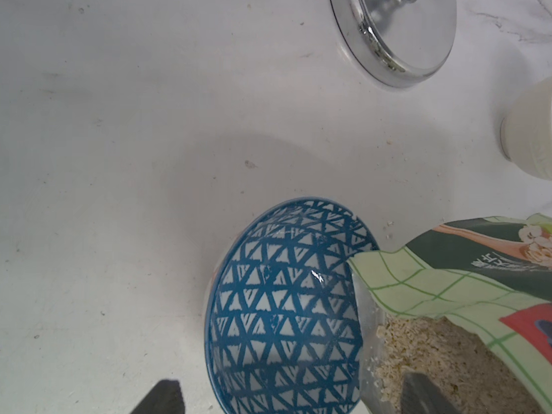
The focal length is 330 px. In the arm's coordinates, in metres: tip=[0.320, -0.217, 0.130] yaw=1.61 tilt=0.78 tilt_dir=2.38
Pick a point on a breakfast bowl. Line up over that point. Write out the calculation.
Breakfast bowl: at (282, 325)
Going straight down, the gripper lands at: (158, 303)
Offset right in the picture ≈ 0.074 m
Offset up in the picture ≈ -0.020 m
Picture right, in the arm's axes = (cos(yaw), sin(yaw)) = (cos(1.61), sin(1.61)) = (-0.039, 0.999)
Picture up, in the arm's axes = (-sin(yaw), cos(yaw)) = (-0.999, -0.039)
Move = offset right · picture right + offset up · picture up = 0.074 · (-0.039, 0.999) + (-0.020) · (-0.999, -0.039) = (0.017, 0.075) m
Target = tip + move = (0.320, -0.217) + (0.017, 0.075) = (0.337, -0.142) m
Length of the move = √(0.017² + 0.075²) = 0.077 m
Lined up before the move (within 0.02 m)? 0.077 ≥ 0.02, so no
